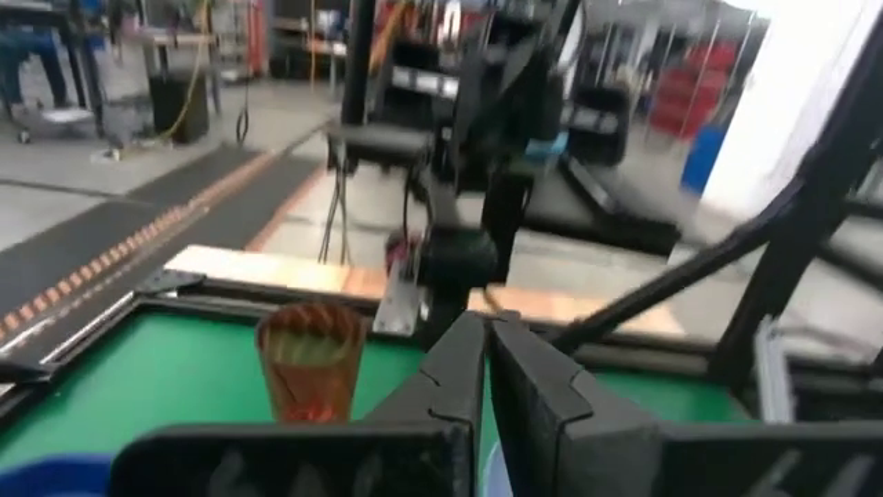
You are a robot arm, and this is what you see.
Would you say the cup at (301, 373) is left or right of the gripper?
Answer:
Left
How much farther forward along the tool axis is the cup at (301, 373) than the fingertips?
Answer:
0.182 metres
